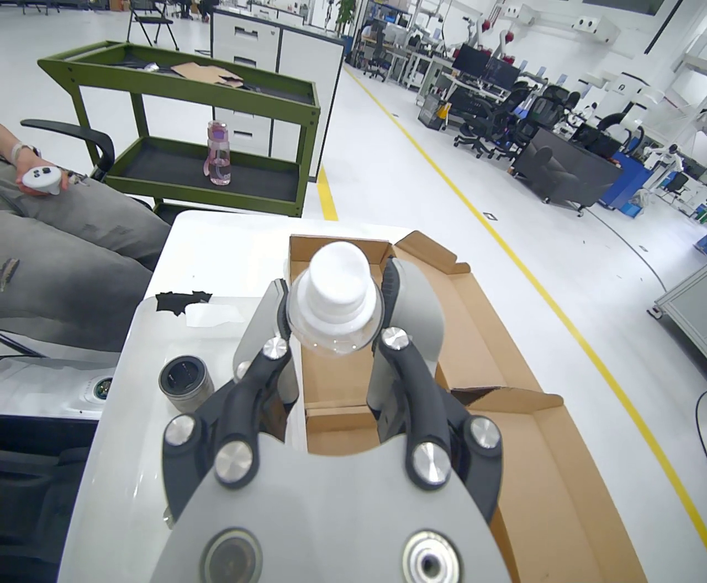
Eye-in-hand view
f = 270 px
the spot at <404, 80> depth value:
5.30 m
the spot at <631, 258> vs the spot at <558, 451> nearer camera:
the spot at <558, 451>
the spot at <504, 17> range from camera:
5.04 m
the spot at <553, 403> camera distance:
0.44 m
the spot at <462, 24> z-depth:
4.83 m
